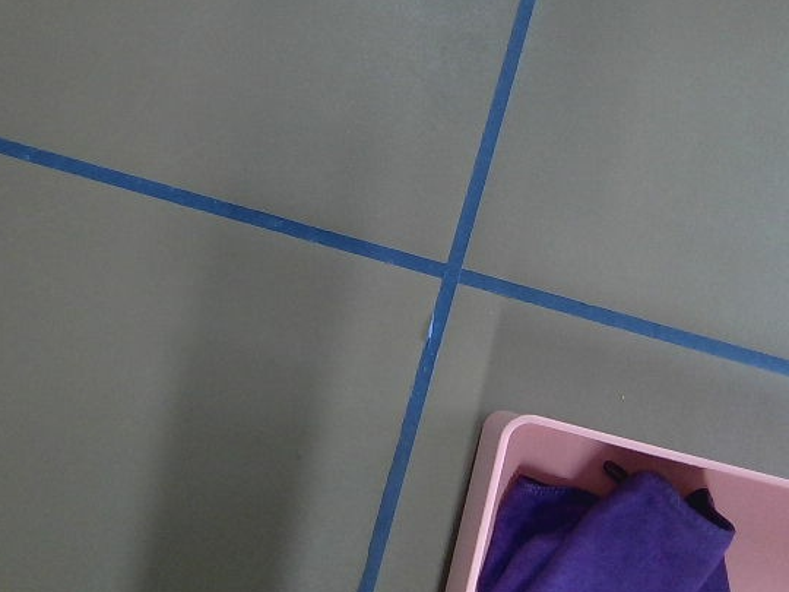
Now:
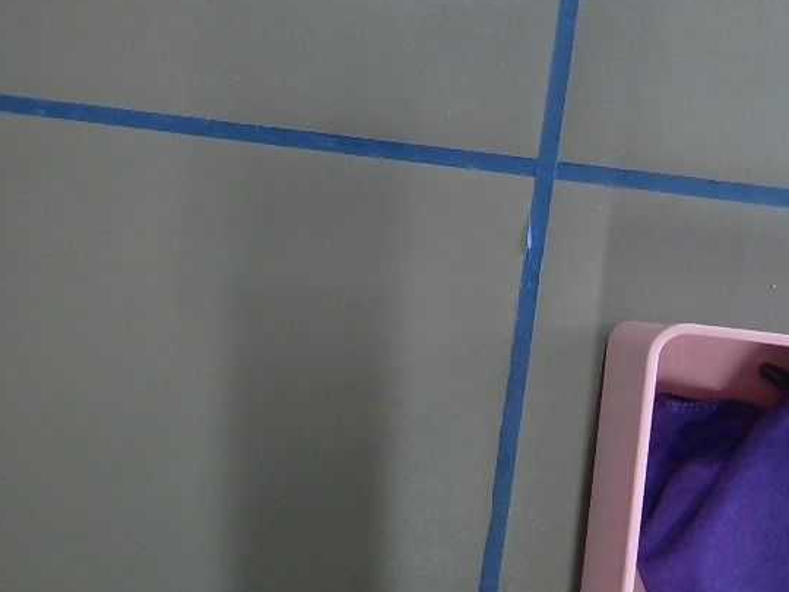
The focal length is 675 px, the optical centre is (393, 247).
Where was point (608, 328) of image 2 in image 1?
[484, 415]
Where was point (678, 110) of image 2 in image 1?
[563, 242]
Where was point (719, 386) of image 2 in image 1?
[569, 476]
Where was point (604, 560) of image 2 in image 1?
out of view
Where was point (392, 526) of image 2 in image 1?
[275, 568]
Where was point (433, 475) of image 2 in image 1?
[319, 526]
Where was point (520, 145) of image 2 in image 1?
[434, 250]
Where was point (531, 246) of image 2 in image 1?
[431, 336]
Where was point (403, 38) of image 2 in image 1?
[351, 148]
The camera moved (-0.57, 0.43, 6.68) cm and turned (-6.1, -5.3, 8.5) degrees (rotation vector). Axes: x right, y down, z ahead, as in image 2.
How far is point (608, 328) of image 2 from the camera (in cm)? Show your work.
In image 1: (484, 415)
Lens distortion: small
Without the rotation = (484, 415) rotated by (6.1, 5.3, -8.5) degrees = (565, 323)
Parallax in x = 565 - 608 = -43 px
Pixels from centre = 565 - 393 = 172 px
Depth = (focal length * move right - pixels from centre * move ahead) / parallax = (675 * (-0.57) - 172 * 6.68) / (-43) = (-384.75 - 1148.96) / (-43) = -1533.71 / (-43) = 35.7 cm
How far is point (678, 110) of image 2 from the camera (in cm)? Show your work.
In image 1: (563, 242)
Lens distortion: small
Without the rotation = (563, 242) rotated by (6.1, 5.3, -8.5) degrees = (625, 138)
Parallax in x = 625 - 678 = -53 px
Pixels from centre = 625 - 393 = 232 px
Depth = (focal length * move right - pixels from centre * move ahead) / parallax = (675 * (-0.57) - 232 * 6.68) / (-53) = (-384.75 - 1549.76) / (-53) = -1934.51 / (-53) = 36.5 cm
